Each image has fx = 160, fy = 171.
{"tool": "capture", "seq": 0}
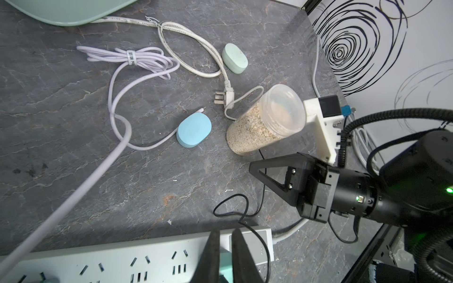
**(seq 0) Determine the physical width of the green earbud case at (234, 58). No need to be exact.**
Something like 6 cm.

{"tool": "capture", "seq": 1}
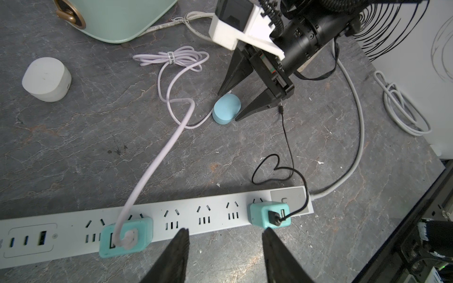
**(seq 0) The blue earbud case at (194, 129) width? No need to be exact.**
Best guess: 4 cm.

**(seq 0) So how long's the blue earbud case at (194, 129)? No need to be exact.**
Around 6 cm long.

